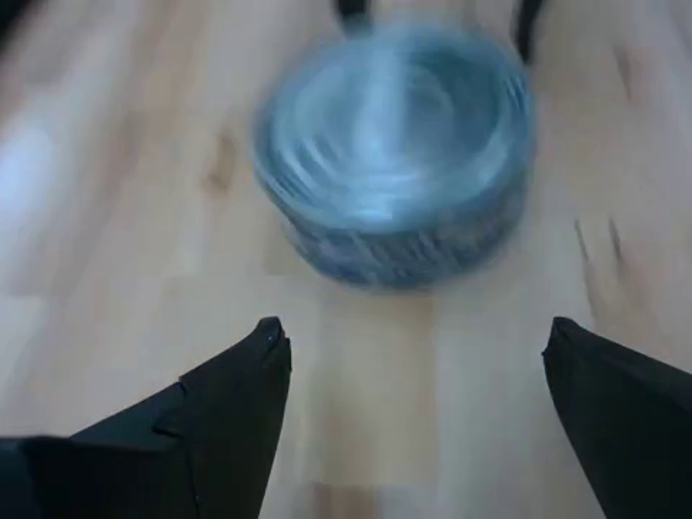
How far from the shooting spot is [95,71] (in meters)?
0.24

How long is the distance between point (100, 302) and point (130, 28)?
16.6 cm

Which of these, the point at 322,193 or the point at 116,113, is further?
the point at 116,113

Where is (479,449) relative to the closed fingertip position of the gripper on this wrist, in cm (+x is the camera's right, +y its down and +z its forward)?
(1.8, 2.9, 1.1)

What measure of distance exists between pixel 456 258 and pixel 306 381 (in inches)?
2.24

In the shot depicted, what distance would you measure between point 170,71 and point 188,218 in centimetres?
9.3

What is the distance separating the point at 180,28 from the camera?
247mm

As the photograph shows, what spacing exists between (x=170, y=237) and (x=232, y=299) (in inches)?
1.54

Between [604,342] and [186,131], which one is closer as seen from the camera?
[604,342]

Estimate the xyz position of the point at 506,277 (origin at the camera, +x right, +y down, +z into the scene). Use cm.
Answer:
(5.0, 0.6, 14.1)

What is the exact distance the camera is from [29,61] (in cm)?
25.5

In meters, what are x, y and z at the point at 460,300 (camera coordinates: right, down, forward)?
(0.035, 0.013, 0.141)

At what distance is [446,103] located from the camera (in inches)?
5.46

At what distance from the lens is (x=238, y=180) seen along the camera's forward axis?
7.23 inches

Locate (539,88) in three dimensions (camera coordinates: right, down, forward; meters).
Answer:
(0.076, -0.067, 0.179)

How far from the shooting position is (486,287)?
0.14 meters

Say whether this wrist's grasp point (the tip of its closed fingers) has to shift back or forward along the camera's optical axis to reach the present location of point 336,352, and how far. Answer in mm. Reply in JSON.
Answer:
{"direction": "forward", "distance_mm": 32}

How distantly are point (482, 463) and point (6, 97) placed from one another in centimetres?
27.3

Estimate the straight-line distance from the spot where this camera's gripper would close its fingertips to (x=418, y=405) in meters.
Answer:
0.03

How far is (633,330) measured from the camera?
0.13 metres

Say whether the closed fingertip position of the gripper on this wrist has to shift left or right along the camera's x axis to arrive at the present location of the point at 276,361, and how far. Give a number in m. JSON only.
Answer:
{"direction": "left", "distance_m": 0.030}

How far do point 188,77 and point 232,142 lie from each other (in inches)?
2.13

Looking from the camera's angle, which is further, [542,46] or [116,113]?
[116,113]

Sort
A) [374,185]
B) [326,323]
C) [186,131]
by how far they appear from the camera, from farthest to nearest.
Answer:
[186,131], [326,323], [374,185]

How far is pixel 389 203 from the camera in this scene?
120mm

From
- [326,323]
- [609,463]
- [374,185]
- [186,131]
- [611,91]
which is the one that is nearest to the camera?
[609,463]

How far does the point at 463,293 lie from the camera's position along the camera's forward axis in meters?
0.14
